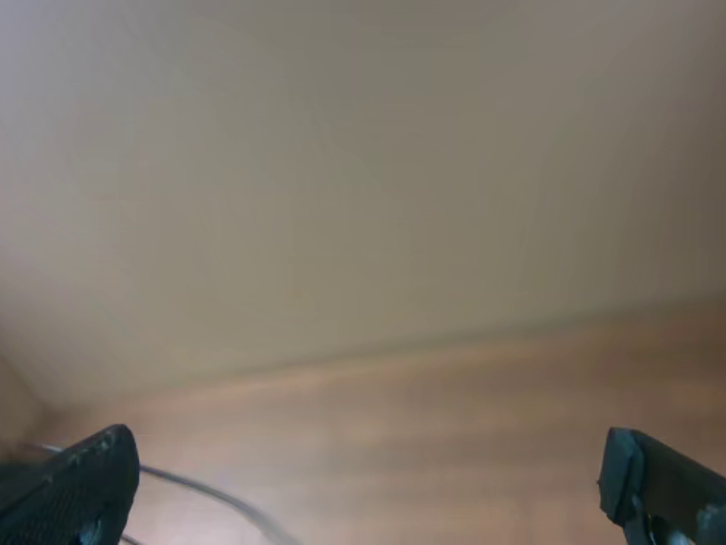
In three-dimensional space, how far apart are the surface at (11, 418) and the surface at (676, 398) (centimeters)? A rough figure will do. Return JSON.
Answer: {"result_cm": 121}
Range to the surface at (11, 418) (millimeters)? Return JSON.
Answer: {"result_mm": 1025}
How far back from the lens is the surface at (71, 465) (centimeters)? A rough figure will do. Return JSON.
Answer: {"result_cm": 8}
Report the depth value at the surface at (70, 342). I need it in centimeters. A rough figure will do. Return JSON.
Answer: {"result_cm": 97}
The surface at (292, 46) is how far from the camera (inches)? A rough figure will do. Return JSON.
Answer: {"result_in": 24}
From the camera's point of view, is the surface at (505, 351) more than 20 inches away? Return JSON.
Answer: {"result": true}
